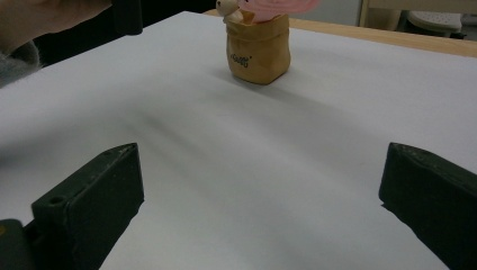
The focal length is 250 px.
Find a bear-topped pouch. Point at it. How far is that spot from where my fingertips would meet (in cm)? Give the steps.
Where the fingertips would meet: at (257, 149), depth ≈ 11.2 cm
Bear-topped pouch: at (259, 57), depth ≈ 28.8 cm
Ahead = object depth - fingertip depth = 28.8 - 11.2 = 17.6 cm
Right of the fingertips ≈ 1.6 cm
Down from the fingertips ≈ -9.7 cm
Total distance = √(ahead² + right² + down²) = √(17.6² + 1.6² + (-9.7)²) = 20.2 cm
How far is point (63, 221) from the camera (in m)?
0.055
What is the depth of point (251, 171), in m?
0.211
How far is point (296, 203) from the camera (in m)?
0.182
